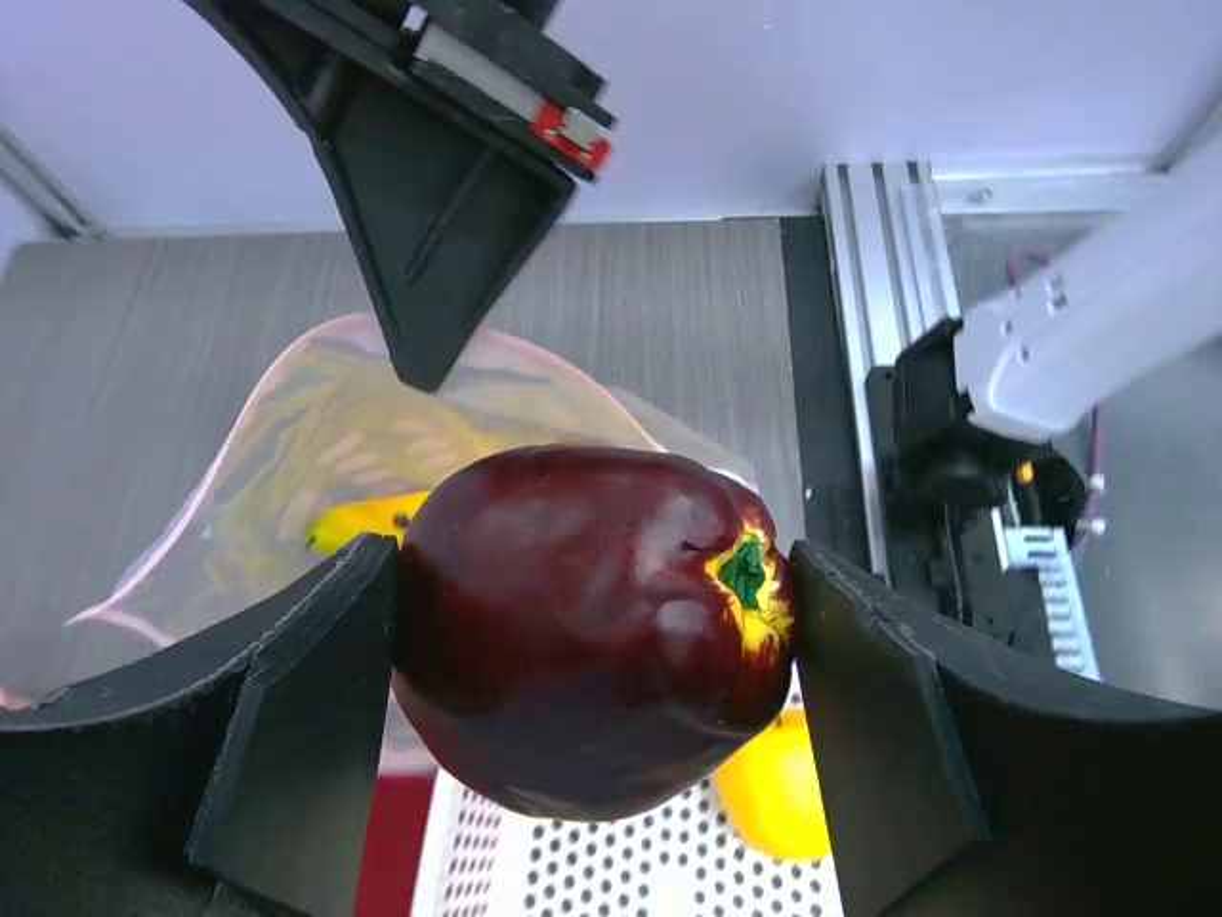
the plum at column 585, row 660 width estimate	7.0 centimeters
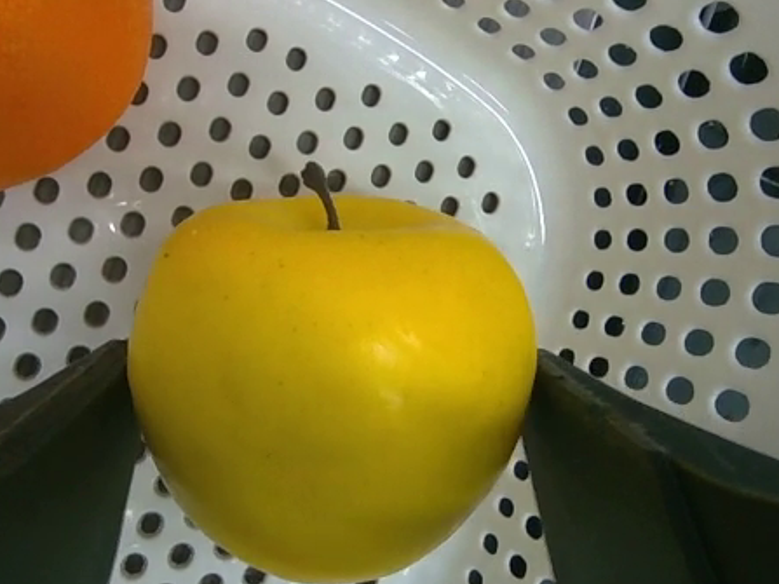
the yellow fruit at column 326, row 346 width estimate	6.8 centimeters
